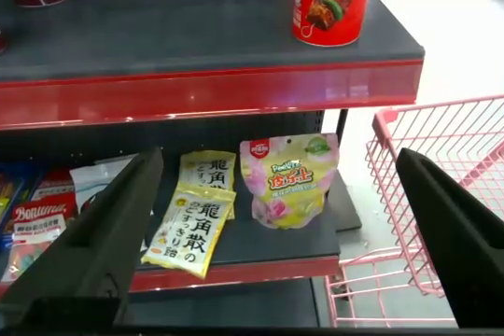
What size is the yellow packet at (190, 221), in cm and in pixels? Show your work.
Real size ≈ 17.8 cm
Edge pixels: (173, 267), (203, 187)
Apparent size = √((203 - 173)² + (267 - 187)²) = 85 px
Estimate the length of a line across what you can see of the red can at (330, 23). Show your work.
Real size ≈ 6.0 cm
Edge pixels: (293, 23), (361, 23)
Apparent size = 361 - 293 = 68 px
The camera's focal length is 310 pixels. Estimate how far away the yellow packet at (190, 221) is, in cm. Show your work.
Depth = focal length × real size / apparent size = 310 × 17.8 / 85 = 64.9 cm
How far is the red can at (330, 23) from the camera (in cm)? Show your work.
Depth = focal length × real size / apparent size = 310 × 6.0 / 68 = 27.4 cm
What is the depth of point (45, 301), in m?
0.06
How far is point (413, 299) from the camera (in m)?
1.01
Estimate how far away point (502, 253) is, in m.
0.07
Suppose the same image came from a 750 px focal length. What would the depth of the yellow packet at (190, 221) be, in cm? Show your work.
Depth = focal length × real size / apparent size = 750 × 17.8 / 85 = 157.1 cm
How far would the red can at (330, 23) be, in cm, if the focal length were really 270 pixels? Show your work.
Depth = focal length × real size / apparent size = 270 × 6.0 / 68 = 23.8 cm
